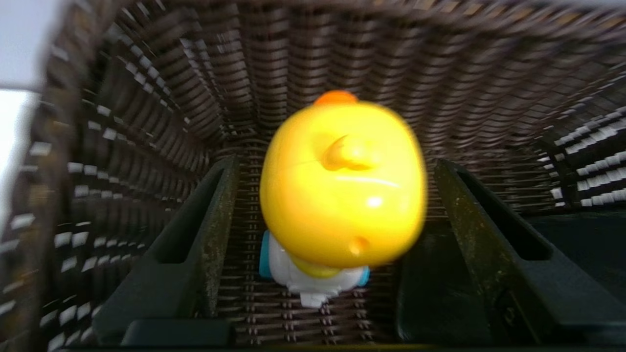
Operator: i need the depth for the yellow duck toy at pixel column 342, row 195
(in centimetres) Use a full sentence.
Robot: The yellow duck toy at pixel column 342, row 195 lies at roughly 7.5 centimeters from the camera.
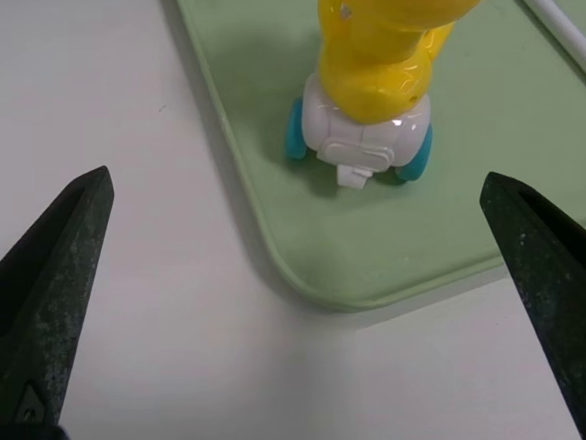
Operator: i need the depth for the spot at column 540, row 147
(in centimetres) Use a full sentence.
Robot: The spot at column 540, row 147 lies at roughly 22.3 centimeters from the camera.
